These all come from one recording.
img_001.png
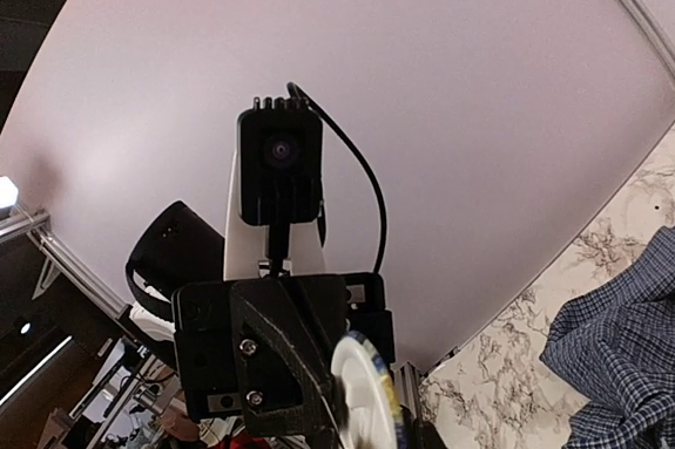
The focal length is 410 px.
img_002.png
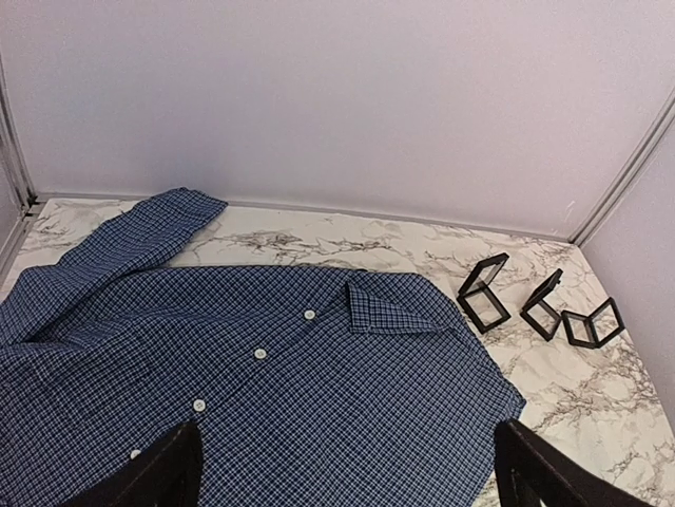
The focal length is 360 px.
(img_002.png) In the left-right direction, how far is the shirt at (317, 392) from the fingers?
1.2 in to the left
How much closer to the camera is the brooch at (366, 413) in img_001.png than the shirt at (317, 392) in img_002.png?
11.1 in
